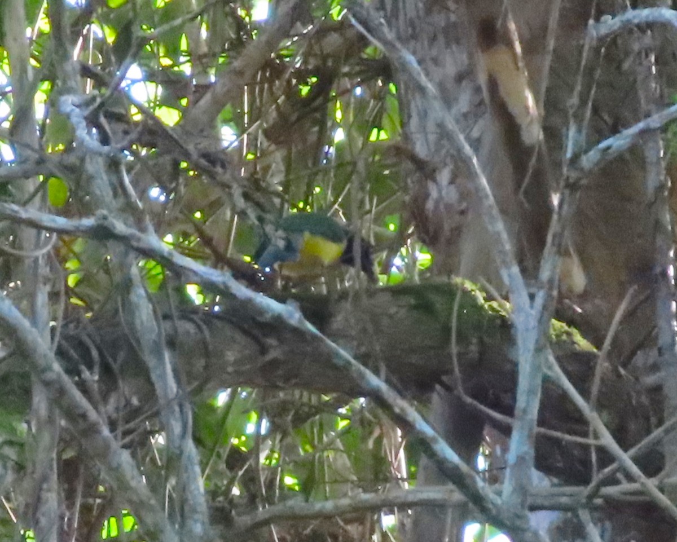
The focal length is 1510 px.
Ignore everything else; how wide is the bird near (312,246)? 0.075 metres
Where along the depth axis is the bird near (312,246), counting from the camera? 1.780 metres
